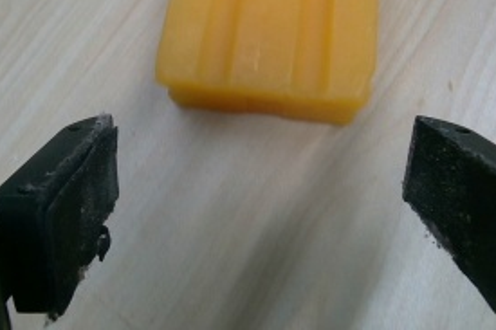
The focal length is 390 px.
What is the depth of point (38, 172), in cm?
6.9
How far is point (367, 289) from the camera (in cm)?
13.0
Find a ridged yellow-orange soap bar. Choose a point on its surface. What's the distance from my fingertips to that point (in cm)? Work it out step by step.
Where the fingertips would meet: at (262, 136), depth ≈ 11.2 cm
Ridged yellow-orange soap bar: at (267, 47), depth ≈ 12.8 cm
Ahead = object depth - fingertip depth = 12.8 - 11.2 = 1.6 cm
Right of the fingertips ≈ 0.3 cm
Down from the fingertips ≈ -2.8 cm
Total distance = √(ahead² + right² + down²) = √(1.6² + 0.3² + (-2.8)²) = 3.2 cm
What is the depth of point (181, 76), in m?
0.128
